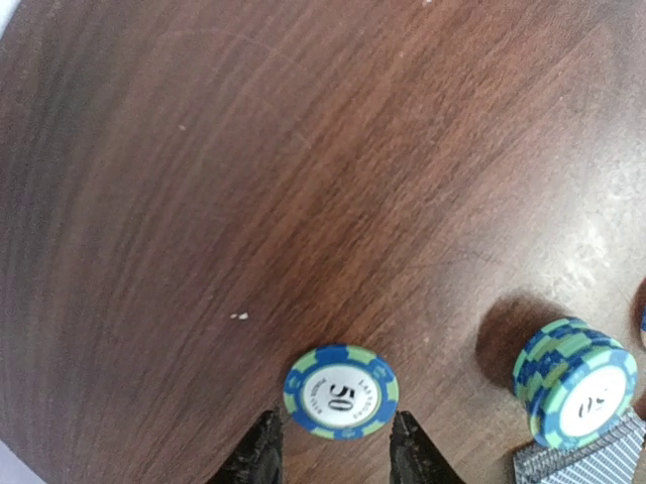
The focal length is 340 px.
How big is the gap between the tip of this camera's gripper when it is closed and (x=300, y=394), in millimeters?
22

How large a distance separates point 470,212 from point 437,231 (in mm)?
12

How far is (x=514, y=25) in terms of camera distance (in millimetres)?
84

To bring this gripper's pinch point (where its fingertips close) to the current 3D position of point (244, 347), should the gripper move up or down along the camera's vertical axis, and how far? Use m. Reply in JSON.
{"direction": "up", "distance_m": 0.020}

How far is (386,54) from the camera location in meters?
0.090

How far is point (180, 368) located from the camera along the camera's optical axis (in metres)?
0.115

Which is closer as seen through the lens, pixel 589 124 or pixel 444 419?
pixel 589 124

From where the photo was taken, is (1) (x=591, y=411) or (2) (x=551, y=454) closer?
(1) (x=591, y=411)

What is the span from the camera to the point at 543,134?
0.300ft

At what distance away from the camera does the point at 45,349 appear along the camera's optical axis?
120 millimetres

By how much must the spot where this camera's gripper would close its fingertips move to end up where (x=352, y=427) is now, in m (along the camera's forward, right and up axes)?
(0.019, 0.006, -0.011)

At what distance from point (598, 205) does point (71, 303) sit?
20.8 cm

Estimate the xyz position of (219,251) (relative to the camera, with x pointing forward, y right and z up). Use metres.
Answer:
(0.105, -0.036, 0.000)

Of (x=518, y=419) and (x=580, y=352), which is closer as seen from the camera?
(x=580, y=352)

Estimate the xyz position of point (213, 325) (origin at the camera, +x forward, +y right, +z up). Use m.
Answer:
(0.110, -0.041, -0.025)

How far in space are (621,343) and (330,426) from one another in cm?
12.6

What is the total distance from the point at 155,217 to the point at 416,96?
92 mm

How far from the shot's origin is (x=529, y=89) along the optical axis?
89 millimetres

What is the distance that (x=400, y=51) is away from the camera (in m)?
0.089

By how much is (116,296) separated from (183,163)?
0.189 ft

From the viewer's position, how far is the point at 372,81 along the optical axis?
3.61 inches

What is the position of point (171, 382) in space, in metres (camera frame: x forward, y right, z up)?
(0.117, -0.063, -0.051)

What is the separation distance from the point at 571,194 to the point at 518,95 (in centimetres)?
3.8

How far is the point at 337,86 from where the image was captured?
93mm

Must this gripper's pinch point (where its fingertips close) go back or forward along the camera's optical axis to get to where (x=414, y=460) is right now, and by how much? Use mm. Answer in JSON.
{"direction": "back", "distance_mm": 28}
